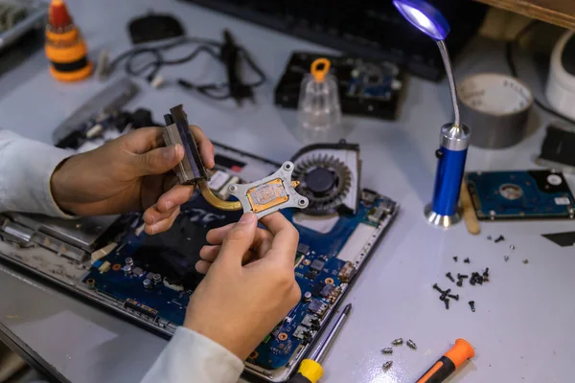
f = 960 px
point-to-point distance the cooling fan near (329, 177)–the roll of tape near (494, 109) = 21.3 centimetres
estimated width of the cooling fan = 6.6 centimetres
